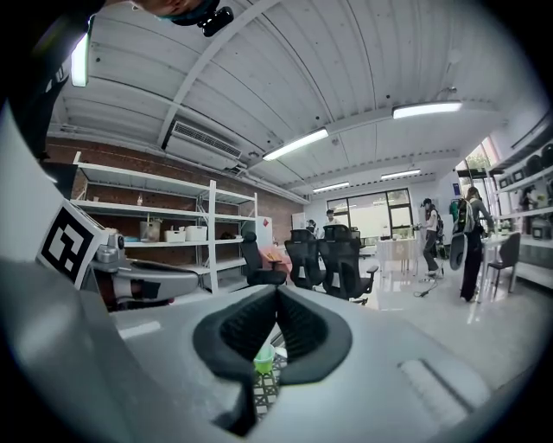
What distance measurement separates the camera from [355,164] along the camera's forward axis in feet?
10.582

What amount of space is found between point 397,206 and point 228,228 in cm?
554.8

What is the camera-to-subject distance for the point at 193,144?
1.799 metres

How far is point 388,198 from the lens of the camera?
390.5 cm

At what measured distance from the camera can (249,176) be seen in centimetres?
305.6

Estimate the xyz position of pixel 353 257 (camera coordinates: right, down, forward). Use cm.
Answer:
(73.7, 34.5, 113.0)

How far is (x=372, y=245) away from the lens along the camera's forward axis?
4.352 metres

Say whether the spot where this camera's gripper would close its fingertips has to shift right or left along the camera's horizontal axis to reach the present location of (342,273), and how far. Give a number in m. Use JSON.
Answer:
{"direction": "right", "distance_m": 0.698}

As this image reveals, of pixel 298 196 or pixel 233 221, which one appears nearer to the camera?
pixel 233 221

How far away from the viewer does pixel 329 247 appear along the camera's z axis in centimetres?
133.6

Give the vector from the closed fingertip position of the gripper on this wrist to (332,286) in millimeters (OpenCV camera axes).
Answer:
(613, 668, 1187)

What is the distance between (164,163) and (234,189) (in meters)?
1.676

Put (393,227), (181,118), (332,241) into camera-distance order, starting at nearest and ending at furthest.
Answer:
1. (332,241)
2. (181,118)
3. (393,227)

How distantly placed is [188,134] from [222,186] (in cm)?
140.6

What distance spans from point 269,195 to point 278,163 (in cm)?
127.6

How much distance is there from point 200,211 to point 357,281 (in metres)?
2.701

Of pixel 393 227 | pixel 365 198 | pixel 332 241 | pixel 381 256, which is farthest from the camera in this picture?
pixel 365 198

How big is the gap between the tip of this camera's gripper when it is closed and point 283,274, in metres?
2.060

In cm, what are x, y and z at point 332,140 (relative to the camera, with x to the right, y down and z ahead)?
(113.3, -167.4, 232.6)

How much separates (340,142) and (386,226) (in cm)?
354.1

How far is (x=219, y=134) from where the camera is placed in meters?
2.027

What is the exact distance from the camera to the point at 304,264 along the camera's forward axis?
1.734 meters

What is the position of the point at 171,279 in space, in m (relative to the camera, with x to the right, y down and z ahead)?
(-0.121, 0.066, 0.118)

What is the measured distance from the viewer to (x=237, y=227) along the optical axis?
3043 mm

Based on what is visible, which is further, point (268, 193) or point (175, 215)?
point (268, 193)

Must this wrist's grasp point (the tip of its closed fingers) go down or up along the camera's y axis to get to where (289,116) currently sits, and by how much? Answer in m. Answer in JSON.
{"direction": "up", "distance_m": 1.751}

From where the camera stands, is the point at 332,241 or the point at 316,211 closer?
the point at 332,241
